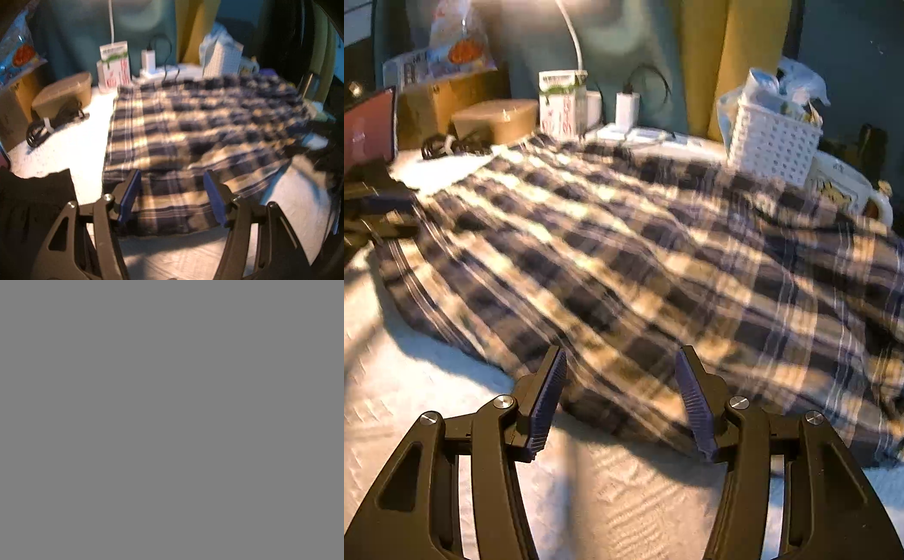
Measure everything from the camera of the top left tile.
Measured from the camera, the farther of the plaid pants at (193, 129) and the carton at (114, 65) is the carton.
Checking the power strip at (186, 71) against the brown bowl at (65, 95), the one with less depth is the brown bowl.
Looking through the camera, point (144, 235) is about 9.6 cm away.
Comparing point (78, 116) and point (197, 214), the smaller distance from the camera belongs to point (197, 214).
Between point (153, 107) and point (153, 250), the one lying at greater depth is point (153, 107).
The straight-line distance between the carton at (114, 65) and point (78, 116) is 14.1 cm.
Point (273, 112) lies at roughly 24.0 cm from the camera.
